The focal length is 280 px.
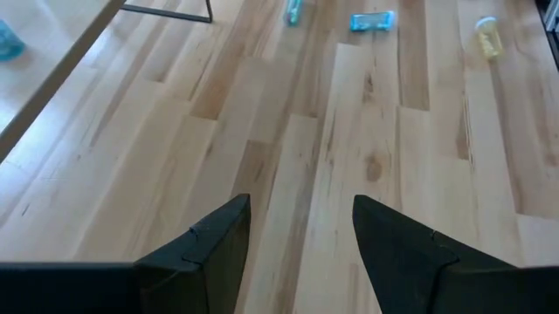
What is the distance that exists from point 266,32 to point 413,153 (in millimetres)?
275

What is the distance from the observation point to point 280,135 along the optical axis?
34.4cm

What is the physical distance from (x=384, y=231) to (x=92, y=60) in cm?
46.6

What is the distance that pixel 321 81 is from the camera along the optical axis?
38.5cm

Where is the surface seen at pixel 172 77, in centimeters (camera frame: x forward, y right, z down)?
(38.6, -14.9, -11.3)

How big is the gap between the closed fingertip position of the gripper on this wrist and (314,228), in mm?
192

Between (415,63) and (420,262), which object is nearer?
(420,262)

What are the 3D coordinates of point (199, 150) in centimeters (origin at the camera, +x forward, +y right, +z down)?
(33.3, -9.6, -1.0)

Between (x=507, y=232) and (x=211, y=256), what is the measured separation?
347 mm

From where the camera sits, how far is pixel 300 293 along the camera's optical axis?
26.4 centimetres

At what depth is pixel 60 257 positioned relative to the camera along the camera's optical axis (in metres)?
0.275

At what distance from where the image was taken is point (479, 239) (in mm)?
289

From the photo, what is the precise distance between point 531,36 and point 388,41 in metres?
0.226

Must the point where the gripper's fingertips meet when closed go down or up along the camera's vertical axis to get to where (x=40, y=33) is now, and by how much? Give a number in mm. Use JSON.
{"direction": "up", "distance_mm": 116}

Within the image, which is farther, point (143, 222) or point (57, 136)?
point (57, 136)

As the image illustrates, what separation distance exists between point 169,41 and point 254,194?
0.277 m

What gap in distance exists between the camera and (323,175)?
1.050ft

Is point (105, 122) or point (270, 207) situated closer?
point (270, 207)

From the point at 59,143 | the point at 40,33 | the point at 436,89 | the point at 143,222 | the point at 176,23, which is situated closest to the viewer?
the point at 40,33

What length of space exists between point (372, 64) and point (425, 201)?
0.671 ft

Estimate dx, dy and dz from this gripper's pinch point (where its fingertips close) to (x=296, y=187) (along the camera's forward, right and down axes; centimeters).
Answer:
(20.3, 0.7, 1.3)

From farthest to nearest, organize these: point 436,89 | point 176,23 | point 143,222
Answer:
1. point 176,23
2. point 436,89
3. point 143,222

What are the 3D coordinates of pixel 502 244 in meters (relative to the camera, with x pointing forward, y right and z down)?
(0.287, 0.227, 0.088)

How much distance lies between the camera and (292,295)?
263 mm

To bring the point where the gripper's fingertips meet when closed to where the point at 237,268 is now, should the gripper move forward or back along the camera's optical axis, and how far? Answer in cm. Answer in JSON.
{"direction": "back", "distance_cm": 2.6}

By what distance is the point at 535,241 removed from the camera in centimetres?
28.9

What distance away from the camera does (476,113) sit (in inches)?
14.31
